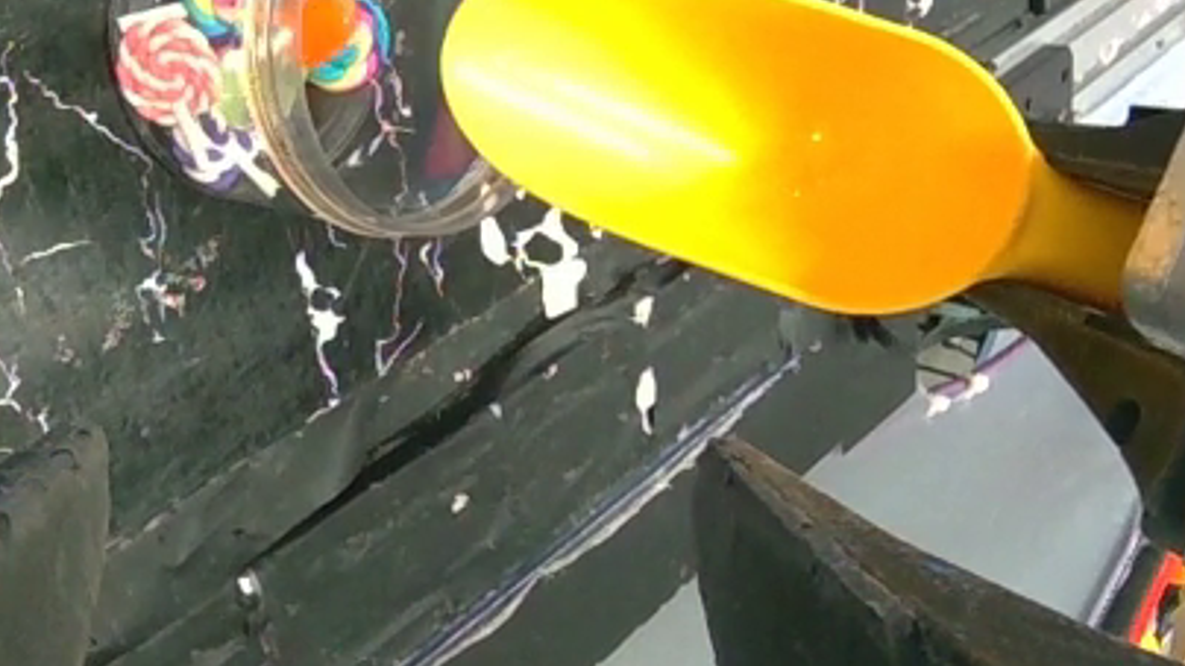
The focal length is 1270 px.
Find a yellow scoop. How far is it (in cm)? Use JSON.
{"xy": [723, 127], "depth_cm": 27.2}
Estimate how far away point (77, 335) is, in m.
0.285
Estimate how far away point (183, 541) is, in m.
0.320
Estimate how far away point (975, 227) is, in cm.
25.0
